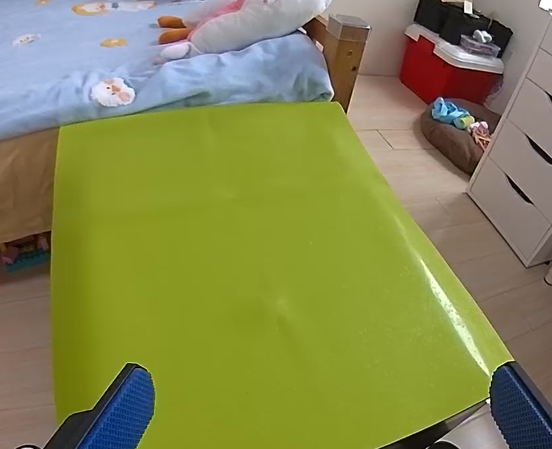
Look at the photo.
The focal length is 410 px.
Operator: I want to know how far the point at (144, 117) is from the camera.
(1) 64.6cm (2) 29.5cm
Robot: (1)
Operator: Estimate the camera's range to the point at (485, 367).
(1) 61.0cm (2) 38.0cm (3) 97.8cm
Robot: (2)
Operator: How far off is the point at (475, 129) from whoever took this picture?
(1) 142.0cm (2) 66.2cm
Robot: (1)
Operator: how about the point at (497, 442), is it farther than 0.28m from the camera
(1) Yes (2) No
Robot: (1)
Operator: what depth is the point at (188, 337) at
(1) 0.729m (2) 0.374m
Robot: (2)
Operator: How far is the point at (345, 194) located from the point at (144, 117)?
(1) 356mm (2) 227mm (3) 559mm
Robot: (1)
